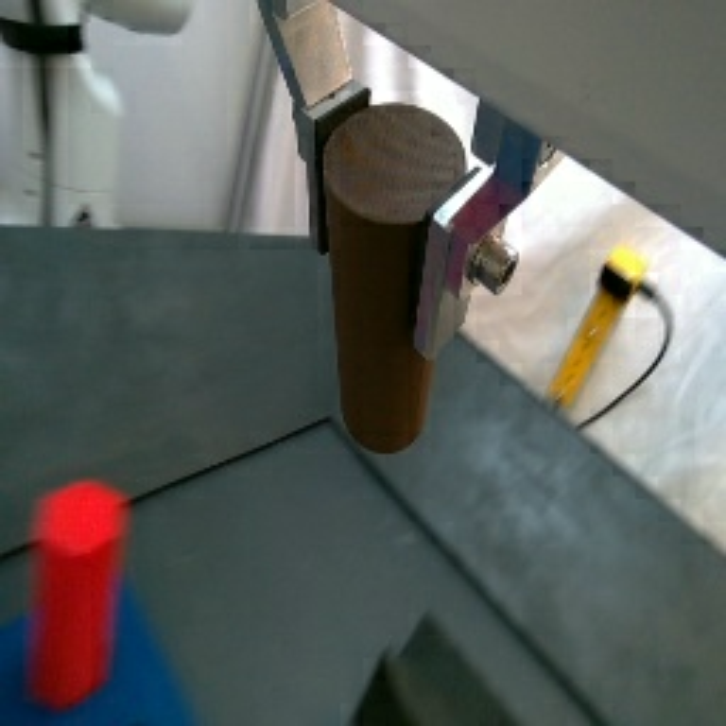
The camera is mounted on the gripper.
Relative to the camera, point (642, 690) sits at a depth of 470 mm.
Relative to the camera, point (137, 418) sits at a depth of 447 mm.
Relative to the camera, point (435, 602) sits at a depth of 504 mm.
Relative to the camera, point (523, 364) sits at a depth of 715 mm.
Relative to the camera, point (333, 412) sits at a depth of 666 mm.
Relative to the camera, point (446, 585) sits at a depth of 530 mm.
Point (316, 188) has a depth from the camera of 134 mm.
